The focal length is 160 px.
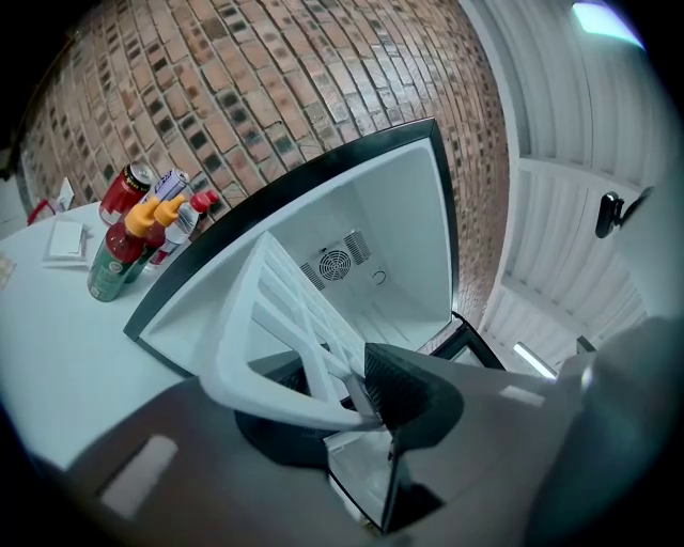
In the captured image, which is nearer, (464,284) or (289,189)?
(289,189)

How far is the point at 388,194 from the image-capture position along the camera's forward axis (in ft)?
0.848

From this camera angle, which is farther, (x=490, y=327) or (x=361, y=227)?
(x=490, y=327)

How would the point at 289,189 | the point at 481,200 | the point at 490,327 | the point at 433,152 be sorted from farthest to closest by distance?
the point at 490,327
the point at 481,200
the point at 433,152
the point at 289,189

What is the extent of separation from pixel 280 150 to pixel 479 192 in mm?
992

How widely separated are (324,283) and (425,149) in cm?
34.5

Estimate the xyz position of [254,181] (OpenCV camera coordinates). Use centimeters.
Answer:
(-23.3, -23.4, 36.1)

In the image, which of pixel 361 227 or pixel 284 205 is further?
pixel 361 227

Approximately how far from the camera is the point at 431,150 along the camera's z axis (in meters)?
0.144

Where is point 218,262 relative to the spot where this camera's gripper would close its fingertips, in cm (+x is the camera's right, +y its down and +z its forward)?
(-11.7, -6.0, 1.0)

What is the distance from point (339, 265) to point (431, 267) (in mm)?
209

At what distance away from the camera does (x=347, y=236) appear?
381 millimetres

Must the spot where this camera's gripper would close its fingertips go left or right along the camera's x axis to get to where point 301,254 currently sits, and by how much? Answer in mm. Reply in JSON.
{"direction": "left", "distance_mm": 103}

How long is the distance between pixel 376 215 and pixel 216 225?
0.306 metres

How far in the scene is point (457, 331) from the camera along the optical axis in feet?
1.001

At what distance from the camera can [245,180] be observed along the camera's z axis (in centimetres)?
35.0

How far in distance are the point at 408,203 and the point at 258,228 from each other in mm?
216

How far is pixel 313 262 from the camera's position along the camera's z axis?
1.229 ft

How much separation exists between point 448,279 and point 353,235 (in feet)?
0.755

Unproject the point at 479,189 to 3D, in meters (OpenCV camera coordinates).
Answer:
(0.752, -0.446, 0.683)

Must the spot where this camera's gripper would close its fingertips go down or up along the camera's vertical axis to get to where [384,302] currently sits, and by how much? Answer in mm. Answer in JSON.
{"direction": "down", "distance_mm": 44}

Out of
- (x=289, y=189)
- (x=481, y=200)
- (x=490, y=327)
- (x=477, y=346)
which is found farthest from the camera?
(x=490, y=327)

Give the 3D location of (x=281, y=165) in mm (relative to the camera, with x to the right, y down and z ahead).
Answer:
(-165, -278, 368)

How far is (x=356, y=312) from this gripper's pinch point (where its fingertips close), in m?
0.379

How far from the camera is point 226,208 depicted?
360 millimetres

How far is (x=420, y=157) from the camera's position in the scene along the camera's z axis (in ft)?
0.513

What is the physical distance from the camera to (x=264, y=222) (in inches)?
4.82
